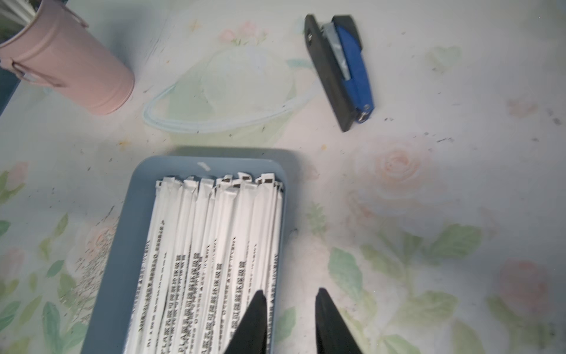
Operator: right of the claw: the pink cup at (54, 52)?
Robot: no
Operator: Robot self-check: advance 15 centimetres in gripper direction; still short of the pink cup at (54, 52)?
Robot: yes
